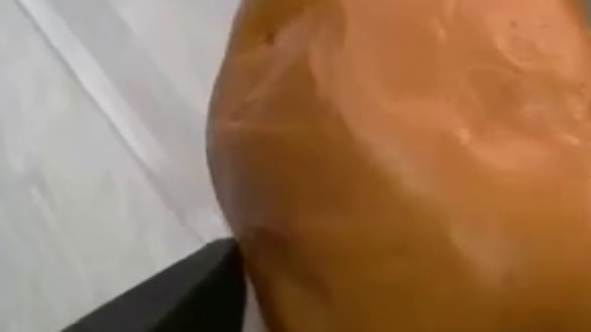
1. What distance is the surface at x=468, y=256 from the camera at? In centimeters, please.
7.1 centimeters
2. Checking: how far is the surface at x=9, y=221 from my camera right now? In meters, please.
0.140 meters
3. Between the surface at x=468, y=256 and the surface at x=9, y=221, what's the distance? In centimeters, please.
10.3 centimeters
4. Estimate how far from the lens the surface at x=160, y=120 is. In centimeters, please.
15.1 centimeters
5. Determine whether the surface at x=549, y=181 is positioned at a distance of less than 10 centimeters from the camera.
yes
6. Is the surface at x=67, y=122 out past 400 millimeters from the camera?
no
